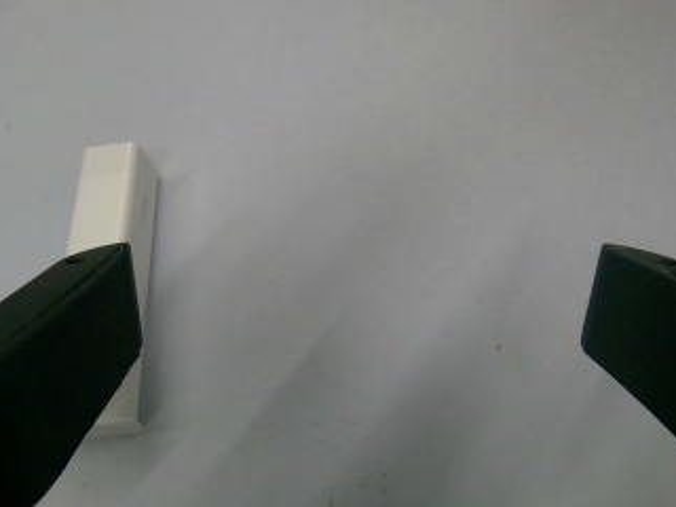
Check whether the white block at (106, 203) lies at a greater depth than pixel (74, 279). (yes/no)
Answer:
yes
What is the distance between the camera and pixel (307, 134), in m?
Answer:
0.172 metres
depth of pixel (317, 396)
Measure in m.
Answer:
0.135 metres
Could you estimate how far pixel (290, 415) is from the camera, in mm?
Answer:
133 millimetres
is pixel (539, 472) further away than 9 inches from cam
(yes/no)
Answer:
no
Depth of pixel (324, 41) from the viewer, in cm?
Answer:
19.1 centimetres
